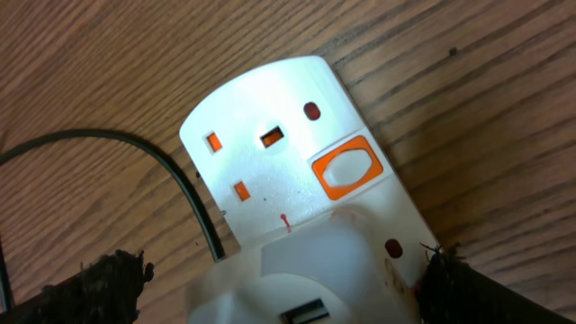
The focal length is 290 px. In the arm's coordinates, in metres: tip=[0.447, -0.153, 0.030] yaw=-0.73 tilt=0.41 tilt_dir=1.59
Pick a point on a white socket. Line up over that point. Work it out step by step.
White socket: at (280, 135)
Where the gripper would land: (284, 267)
Gap right in the image ≈ -0.007 m
Gap up in the image ≈ 0.042 m
Image right, in the arm's axes = (cos(yaw), sin(yaw)) = (cos(-0.73), sin(-0.73)) = (0.745, -0.667)
Image up, in the arm's axes = (-sin(yaw), cos(yaw)) = (0.667, 0.745)
Move = gap right × image right + gap up × image up = -0.007 × (0.745, -0.667) + 0.042 × (0.667, 0.745) = (0.023, 0.036) m
New position = tip + move = (0.447, -0.153) + (0.023, 0.036) = (0.470, -0.117) m
Distance to move = √(0.023² + 0.036²) = 0.043 m
Lined up before moving (within 0.02 m)? 0.043 ≥ 0.02, so no
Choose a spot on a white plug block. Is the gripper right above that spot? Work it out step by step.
White plug block: at (306, 279)
Where the gripper would land: (284, 267)
Gap right in the image ≈ 0.012 m
Gap up in the image ≈ 0.008 m, ignoring height (the point only appears below the landing spot because of the viewpoint)
Image right, in the arm's axes = (cos(yaw), sin(yaw)) = (cos(-0.73), sin(-0.73)) = (0.745, -0.667)
Image up, in the arm's axes = (-sin(yaw), cos(yaw)) = (0.667, 0.745)
Move = gap right × image right + gap up × image up = 0.012 × (0.745, -0.667) + 0.008 × (0.667, 0.745) = (0.014, -0.002) m
New position = tip + move = (0.447, -0.153) + (0.014, -0.002) = (0.461, -0.155) m
Distance to move = √(0.014² + (-0.002)²) = 0.014 m
Lined up (within 0.02 m)? 0.014 < 0.02, so yes
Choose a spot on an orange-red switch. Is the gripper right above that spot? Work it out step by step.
Orange-red switch: at (346, 171)
Where the gripper would land: (284, 267)
Gap right in the image ≈ 0.017 m
Gap up in the image ≈ 0.030 m
Image right, in the arm's axes = (cos(yaw), sin(yaw)) = (cos(-0.73), sin(-0.73)) = (0.745, -0.667)
Image up, in the arm's axes = (-sin(yaw), cos(yaw)) = (0.667, 0.745)
Move = gap right × image right + gap up × image up = 0.017 × (0.745, -0.667) + 0.030 × (0.667, 0.745) = (0.033, 0.011) m
New position = tip + move = (0.447, -0.153) + (0.033, 0.011) = (0.480, -0.142) m
Distance to move = √(0.033² + 0.011²) = 0.035 m
Lined up (within 0.02 m)? 0.035 ≥ 0.02, so no
